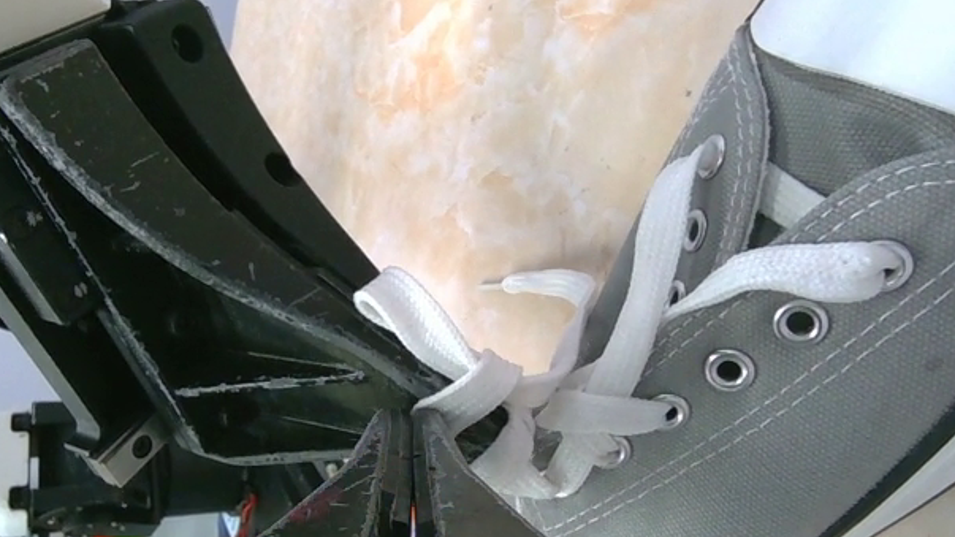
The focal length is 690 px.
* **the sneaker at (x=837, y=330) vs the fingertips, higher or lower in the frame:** higher
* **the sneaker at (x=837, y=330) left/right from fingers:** 0.080 meters to the right
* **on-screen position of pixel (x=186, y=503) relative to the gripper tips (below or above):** below
